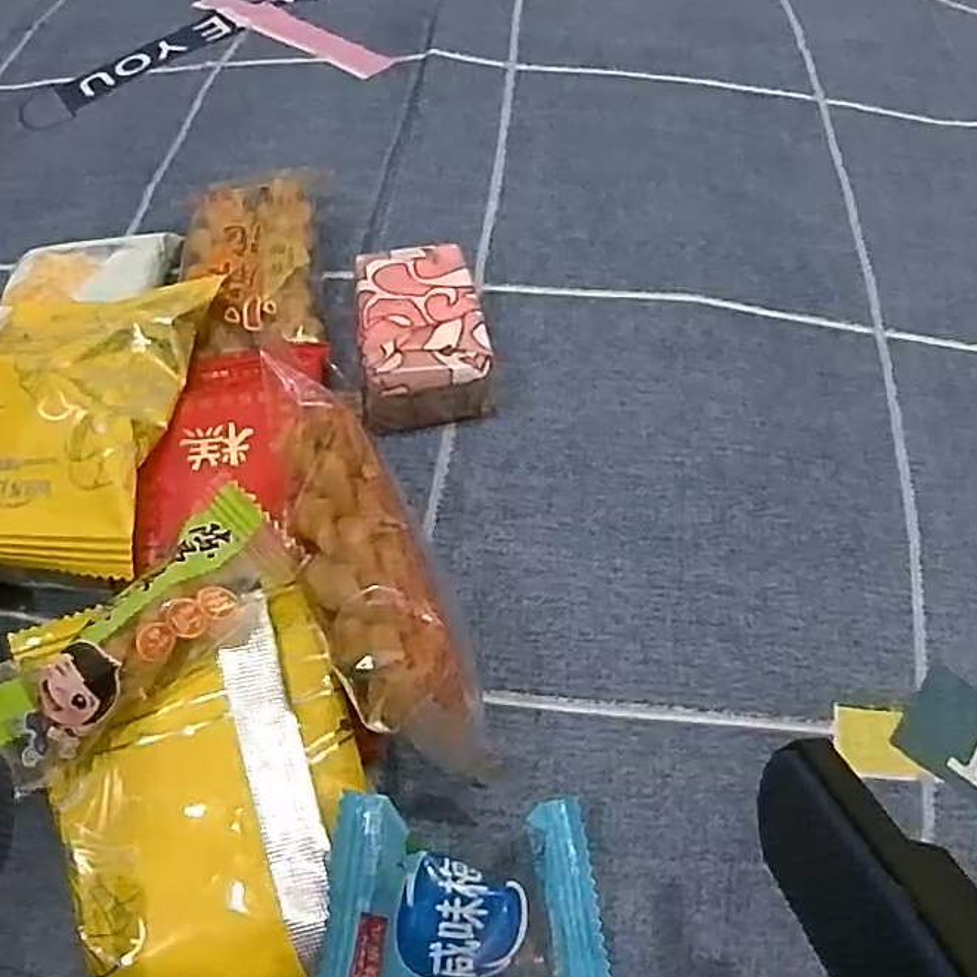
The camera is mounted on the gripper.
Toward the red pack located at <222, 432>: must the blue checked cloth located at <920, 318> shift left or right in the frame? left
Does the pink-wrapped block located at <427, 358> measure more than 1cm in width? yes
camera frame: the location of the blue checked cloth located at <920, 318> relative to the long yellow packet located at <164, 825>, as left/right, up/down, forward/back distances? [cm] 20.9cm right, 11.9cm up, 7.5cm forward
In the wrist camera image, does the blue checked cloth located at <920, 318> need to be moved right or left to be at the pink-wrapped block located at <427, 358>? left
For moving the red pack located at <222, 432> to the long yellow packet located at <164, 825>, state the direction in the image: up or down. down
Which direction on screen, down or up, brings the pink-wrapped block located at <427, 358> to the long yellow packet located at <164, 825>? down
